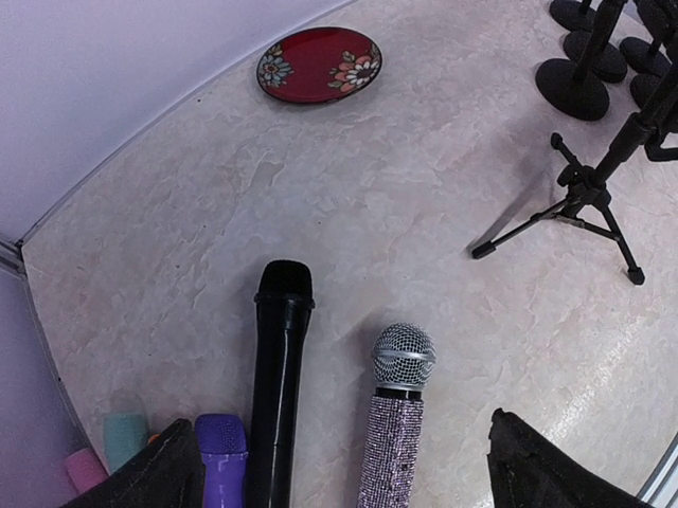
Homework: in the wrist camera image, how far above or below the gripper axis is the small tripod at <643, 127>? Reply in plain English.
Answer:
Should be 3.3 inches up.
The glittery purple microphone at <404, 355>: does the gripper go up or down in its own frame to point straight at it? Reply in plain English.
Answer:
For pointing at the glittery purple microphone at <404, 355>, the required vertical shift in the end effector's frame is down.
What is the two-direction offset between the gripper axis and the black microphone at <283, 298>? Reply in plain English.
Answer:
The in-plane displacement from the gripper axis to the black microphone at <283, 298> amounts to 1.7 inches to the left and 2.7 inches down.
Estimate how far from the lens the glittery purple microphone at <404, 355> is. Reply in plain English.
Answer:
The camera is 10.2 inches from the glittery purple microphone at <404, 355>.
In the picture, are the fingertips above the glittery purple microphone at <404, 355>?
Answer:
No.
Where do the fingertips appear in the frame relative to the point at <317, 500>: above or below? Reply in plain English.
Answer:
In the frame, the fingertips are above the point at <317, 500>.
